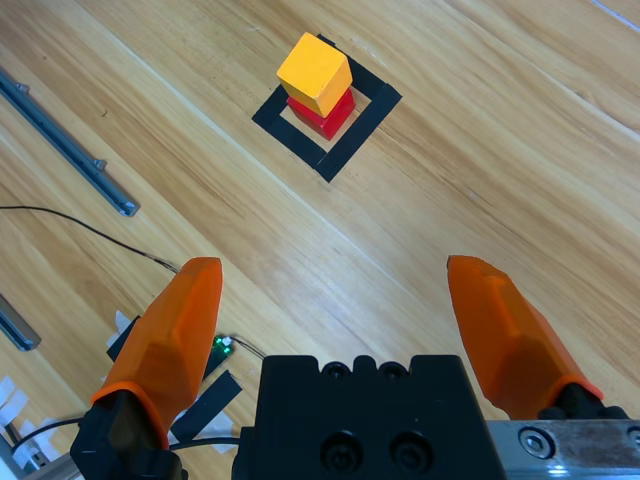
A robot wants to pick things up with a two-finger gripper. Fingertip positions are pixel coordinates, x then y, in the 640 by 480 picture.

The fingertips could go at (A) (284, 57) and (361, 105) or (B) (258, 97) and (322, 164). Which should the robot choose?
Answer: A

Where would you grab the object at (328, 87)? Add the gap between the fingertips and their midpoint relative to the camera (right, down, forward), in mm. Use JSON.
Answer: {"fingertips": [[277, 60], [363, 109]], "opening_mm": 86, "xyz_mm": [0, -134, 319]}

